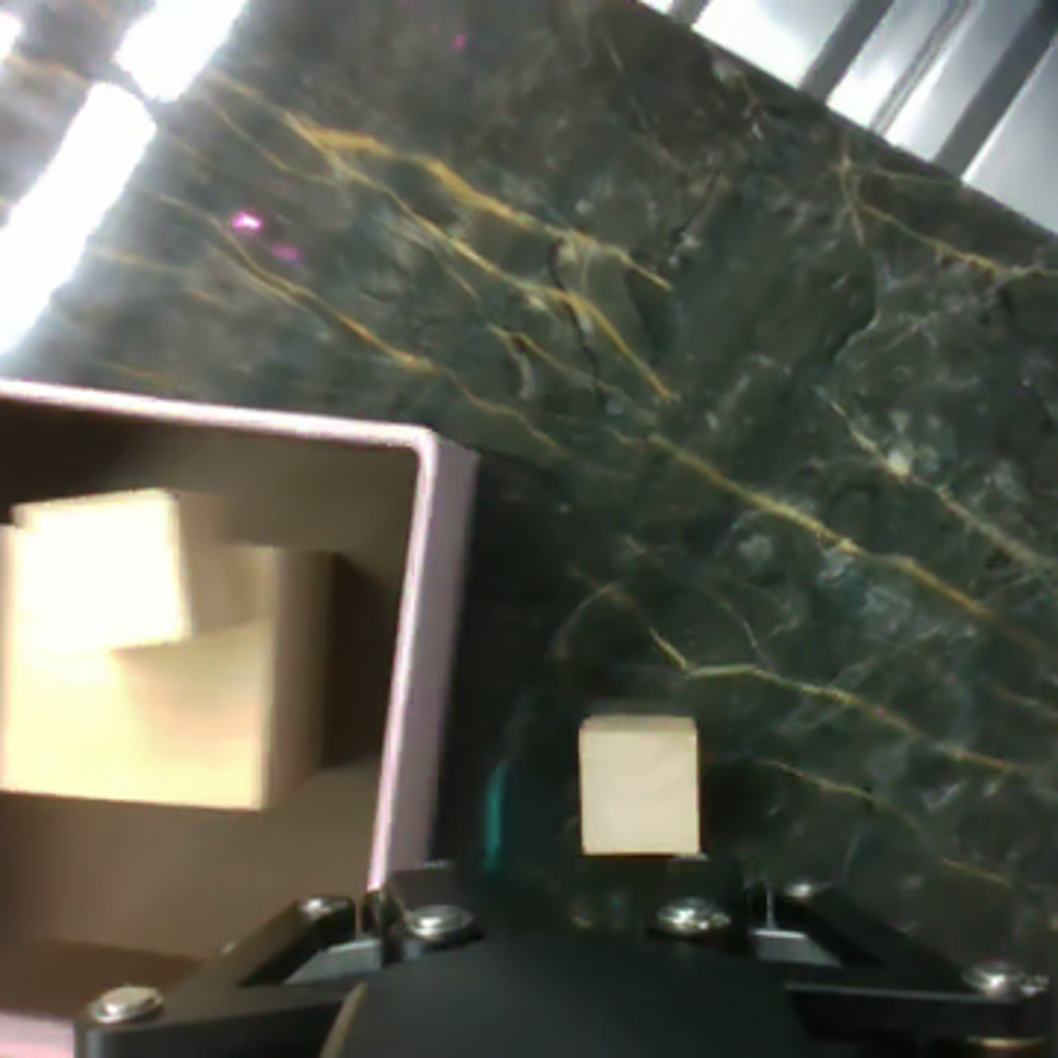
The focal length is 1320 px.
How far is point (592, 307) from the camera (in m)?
0.350
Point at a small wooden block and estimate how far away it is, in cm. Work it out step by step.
Position in the image: (633, 747)
Edges: (639, 718), (639, 853)
Size in the image = 853 − 718 = 135 px
True size ≈ 3.1 cm
Depth = focal length × true size ÷ size in the image = 1320 × 3.1 ÷ 135 = 30.3 cm
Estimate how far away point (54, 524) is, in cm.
26.9
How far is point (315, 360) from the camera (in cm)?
35.4
